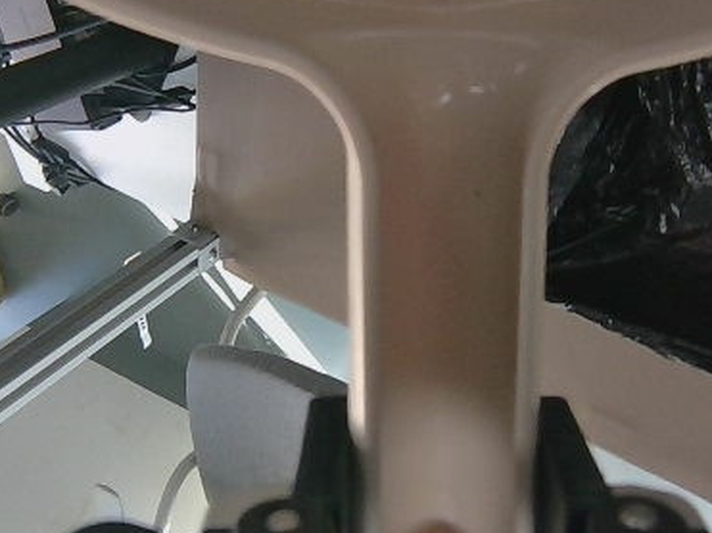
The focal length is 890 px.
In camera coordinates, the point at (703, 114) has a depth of 0.46 meters.
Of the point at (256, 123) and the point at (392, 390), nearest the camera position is the point at (392, 390).
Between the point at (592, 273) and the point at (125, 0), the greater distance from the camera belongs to the point at (592, 273).
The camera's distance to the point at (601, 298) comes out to 0.54 meters.
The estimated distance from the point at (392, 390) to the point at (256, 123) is 0.52 meters.
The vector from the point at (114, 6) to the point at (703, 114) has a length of 0.40 meters.
